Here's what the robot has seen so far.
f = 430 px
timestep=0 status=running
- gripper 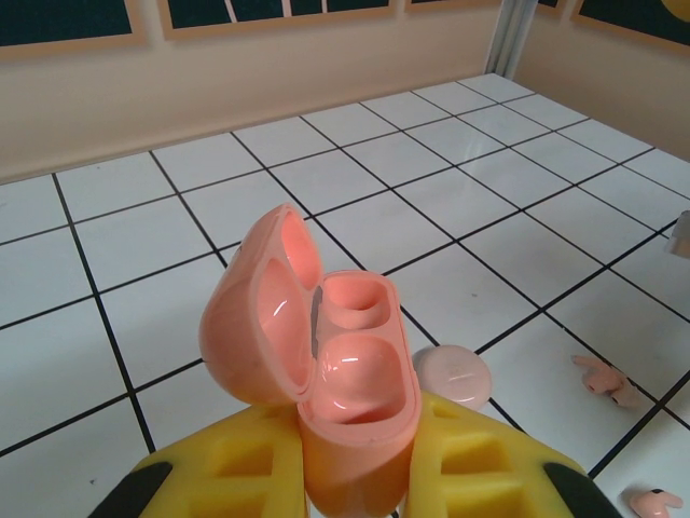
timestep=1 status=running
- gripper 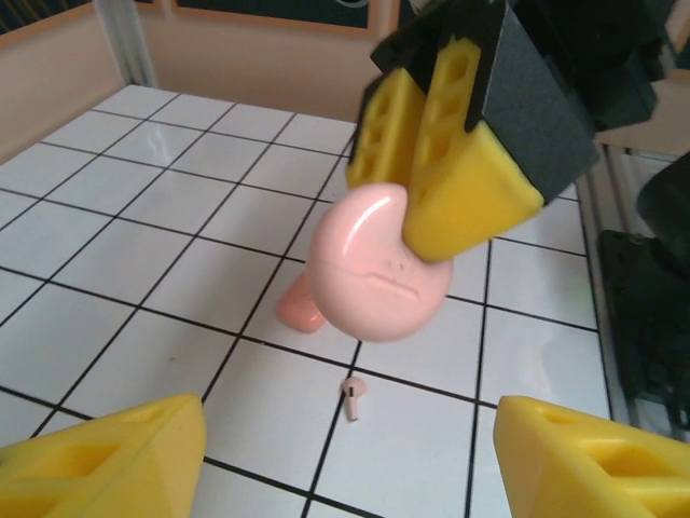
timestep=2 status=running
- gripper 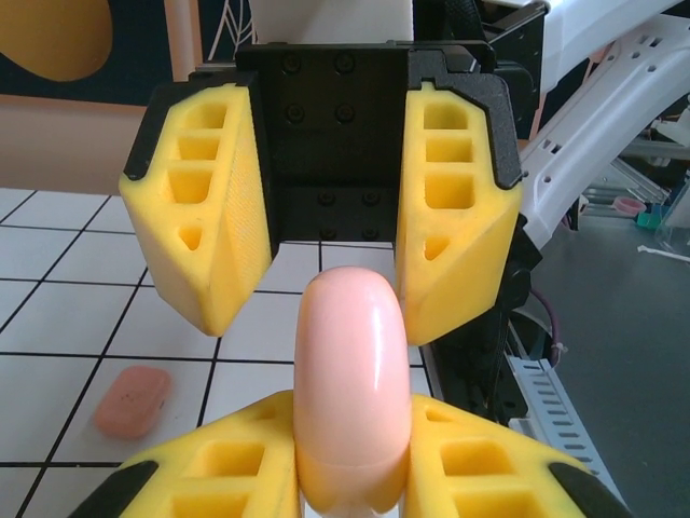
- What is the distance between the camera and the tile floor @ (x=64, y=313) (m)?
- 0.419 m
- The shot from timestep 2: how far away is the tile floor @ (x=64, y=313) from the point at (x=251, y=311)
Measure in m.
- 0.182 m
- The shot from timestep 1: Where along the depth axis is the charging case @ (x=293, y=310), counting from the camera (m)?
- 0.363 m
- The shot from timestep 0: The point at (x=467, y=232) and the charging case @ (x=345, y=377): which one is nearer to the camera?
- The charging case @ (x=345, y=377)
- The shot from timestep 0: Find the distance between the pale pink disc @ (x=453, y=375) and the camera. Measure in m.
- 0.280 m
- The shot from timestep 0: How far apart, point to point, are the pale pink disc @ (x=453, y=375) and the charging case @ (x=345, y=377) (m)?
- 0.221 m
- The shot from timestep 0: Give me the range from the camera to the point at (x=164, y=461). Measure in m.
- 0.065 m
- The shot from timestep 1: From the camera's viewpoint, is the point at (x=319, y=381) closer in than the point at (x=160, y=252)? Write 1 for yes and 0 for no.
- 1
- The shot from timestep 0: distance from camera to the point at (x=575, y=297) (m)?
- 0.365 m
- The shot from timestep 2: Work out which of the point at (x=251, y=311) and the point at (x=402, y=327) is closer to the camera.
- The point at (x=402, y=327)
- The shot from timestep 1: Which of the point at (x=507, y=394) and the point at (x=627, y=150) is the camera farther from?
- The point at (x=627, y=150)
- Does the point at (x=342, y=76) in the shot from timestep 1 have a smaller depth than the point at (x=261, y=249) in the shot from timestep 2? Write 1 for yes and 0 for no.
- 0
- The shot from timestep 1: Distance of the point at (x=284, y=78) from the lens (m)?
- 0.688 m
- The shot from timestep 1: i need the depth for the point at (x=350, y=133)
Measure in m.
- 0.611 m
